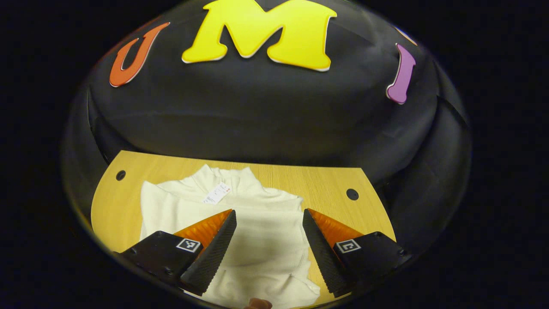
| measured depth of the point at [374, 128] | 35.8 cm |
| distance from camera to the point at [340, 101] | 29.3 cm |
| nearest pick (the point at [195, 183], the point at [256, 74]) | the point at [256, 74] |
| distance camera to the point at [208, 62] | 20.1 cm |
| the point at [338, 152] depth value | 41.4 cm |
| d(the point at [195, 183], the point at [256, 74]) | 33.4 cm |
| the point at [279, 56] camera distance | 21.0 cm |
